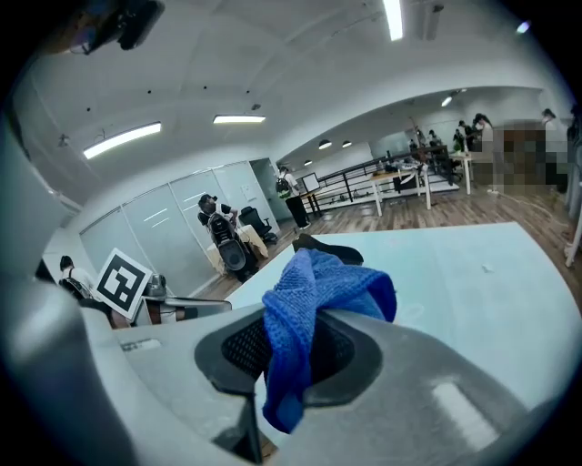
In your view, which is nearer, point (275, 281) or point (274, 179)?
point (275, 281)

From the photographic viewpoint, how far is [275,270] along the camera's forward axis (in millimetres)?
659

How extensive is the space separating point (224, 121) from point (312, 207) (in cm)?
323.6

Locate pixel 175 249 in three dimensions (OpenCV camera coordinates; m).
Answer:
(-2.376, 0.332, 2.273)

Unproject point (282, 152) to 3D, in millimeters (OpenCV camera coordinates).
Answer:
(-339, -2616, 4024)

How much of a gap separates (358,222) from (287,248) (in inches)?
84.09

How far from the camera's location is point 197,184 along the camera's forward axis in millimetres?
2623

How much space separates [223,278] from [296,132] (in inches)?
169.39

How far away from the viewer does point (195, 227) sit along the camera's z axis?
2573 mm

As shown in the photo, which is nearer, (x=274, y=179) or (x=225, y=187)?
(x=225, y=187)

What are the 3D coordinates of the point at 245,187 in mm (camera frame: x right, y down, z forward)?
(-1289, -1254, 3468)

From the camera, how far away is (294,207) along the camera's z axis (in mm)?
3276

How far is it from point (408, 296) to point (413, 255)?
7.13 inches

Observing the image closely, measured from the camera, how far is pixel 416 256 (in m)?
0.36

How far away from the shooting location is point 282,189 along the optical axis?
2896 mm

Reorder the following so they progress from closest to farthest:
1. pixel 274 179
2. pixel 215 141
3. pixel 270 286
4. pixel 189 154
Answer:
pixel 270 286, pixel 189 154, pixel 215 141, pixel 274 179

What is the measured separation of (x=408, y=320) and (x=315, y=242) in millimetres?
343

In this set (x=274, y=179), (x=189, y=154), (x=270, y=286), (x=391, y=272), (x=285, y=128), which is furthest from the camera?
(x=274, y=179)

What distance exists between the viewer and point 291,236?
334.3 centimetres

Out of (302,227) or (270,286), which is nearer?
(270,286)

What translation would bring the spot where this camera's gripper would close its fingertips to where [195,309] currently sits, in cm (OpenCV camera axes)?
(-12.8, 5.3, 4.4)

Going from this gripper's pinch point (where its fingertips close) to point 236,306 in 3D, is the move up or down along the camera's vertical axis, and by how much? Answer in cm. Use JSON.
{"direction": "down", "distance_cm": 24.9}

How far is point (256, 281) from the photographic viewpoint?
0.63 meters

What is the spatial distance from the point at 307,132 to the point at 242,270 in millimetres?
3824

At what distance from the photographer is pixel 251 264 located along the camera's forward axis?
7.172 feet

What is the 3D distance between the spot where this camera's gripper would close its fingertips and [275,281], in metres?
0.50

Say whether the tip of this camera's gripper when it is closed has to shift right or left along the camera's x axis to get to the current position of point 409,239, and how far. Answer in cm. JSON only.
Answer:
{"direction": "right", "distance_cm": 48.1}
